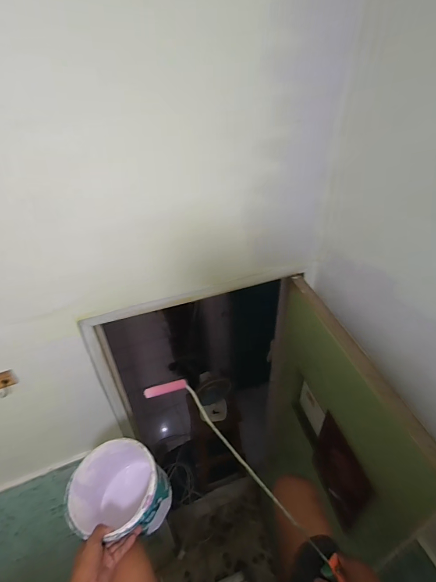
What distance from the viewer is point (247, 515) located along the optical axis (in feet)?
6.41

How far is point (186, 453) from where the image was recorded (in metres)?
2.42

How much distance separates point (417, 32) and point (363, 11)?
6.10 inches

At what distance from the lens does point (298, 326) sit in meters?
0.92

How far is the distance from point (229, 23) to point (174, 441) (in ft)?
8.52

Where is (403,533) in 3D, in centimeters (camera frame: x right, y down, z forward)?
(40.8, 53.2, 64.8)

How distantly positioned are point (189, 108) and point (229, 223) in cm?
30.7

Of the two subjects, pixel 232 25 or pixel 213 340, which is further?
pixel 213 340

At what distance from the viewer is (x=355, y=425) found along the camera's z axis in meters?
0.72

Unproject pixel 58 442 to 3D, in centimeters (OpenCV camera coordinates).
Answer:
(-50.0, 47.8, 96.2)

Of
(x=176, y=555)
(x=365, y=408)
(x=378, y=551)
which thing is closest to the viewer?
(x=365, y=408)

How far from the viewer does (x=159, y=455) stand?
8.190 ft

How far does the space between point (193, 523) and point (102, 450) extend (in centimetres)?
202.9

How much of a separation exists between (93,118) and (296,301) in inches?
28.62

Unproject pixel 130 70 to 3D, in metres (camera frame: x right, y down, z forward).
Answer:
(-0.216, -0.543, 0.793)

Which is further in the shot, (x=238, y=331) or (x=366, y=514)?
(x=238, y=331)

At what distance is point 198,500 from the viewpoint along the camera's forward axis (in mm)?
2259

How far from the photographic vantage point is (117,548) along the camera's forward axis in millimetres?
512

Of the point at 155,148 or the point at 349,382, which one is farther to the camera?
the point at 155,148

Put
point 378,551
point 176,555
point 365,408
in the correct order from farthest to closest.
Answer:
point 176,555 > point 378,551 > point 365,408

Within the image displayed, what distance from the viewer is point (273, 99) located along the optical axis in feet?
2.47

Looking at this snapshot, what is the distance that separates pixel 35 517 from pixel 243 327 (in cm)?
154.5

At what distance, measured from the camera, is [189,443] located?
245.5 centimetres
